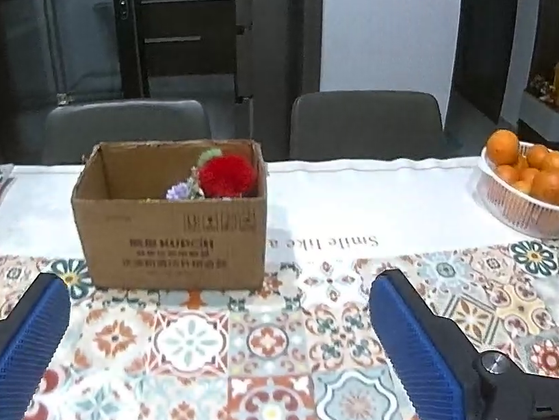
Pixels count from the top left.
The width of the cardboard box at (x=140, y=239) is 228 mm.
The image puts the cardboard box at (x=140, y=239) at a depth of 499 mm.
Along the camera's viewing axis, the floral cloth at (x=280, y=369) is 429 mm out.
